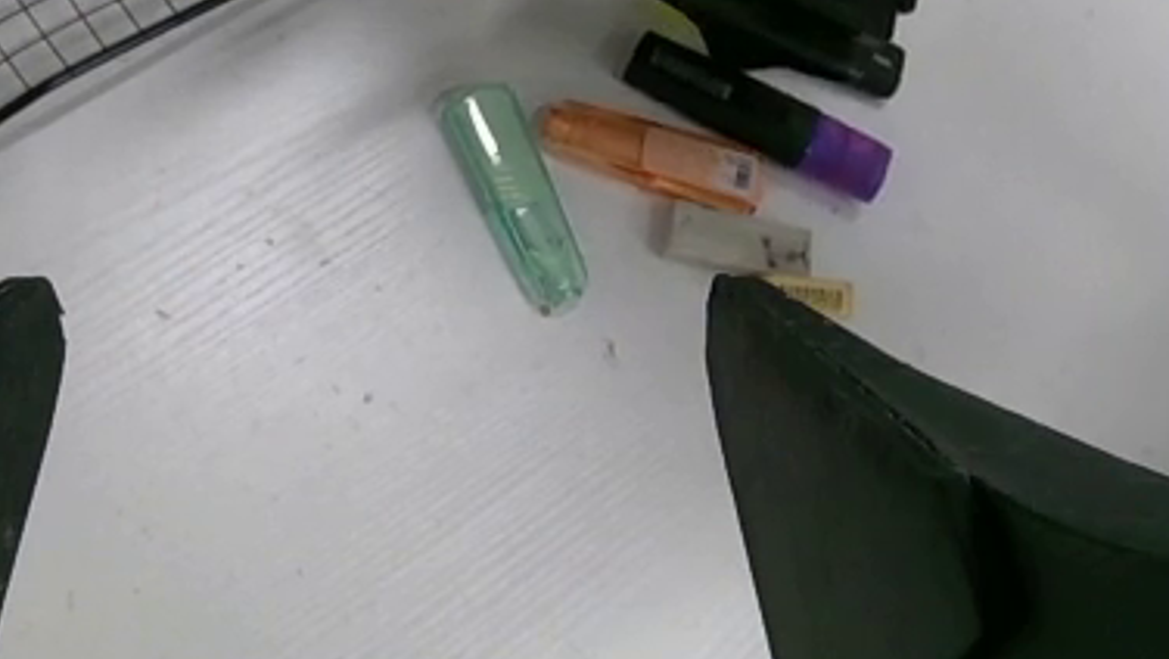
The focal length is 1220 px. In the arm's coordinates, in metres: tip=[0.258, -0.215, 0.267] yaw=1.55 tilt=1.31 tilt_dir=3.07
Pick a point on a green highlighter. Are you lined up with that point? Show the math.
Green highlighter: pixel (492, 138)
Spot straight below the gripper: (258, 548)
Gap right in the image ≈ 0.075 m
Gap up in the image ≈ 0.140 m
Image right, in the arm's axes = (cos(yaw), sin(yaw)) = (cos(1.55), sin(1.55)) = (0.021, 1.000)
Image up, in the arm's axes = (-sin(yaw), cos(yaw)) = (-1.000, 0.021)
Move = gap right * image right + gap up * image up = 0.075 * (0.021, 1.000) + 0.140 * (-1.000, 0.021) = (-0.138, 0.078) m
Goal = tip + move = (0.258, -0.215) + (-0.138, 0.078) = (0.120, -0.137) m
Length of the move = sqrt((-0.138)^2 + 0.078^2) = 0.159 m
Lined up (within 0.02 m)? 0.159 >= 0.02, so no
